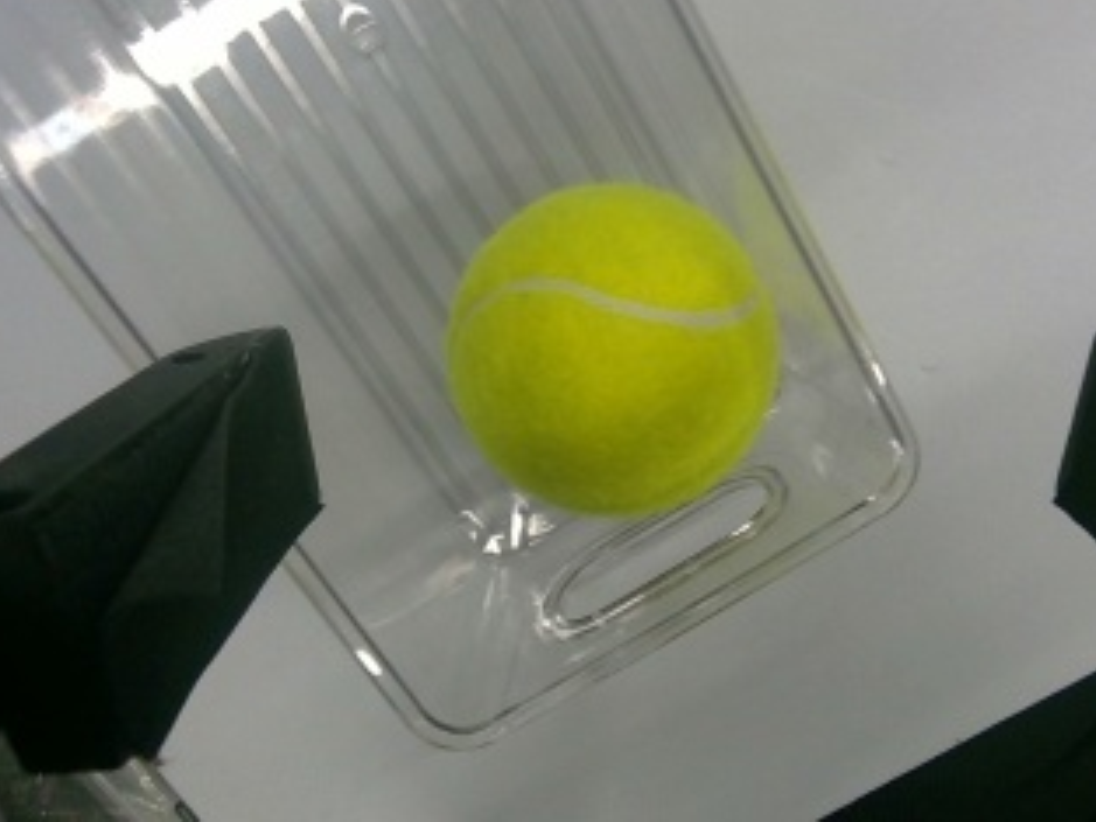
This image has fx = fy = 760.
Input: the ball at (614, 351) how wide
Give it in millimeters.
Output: Around 60 mm, I'd say.
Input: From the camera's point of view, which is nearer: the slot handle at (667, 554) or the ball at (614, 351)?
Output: The ball is nearer.
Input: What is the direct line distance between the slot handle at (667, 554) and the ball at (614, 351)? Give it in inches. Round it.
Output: It's about 4 in.
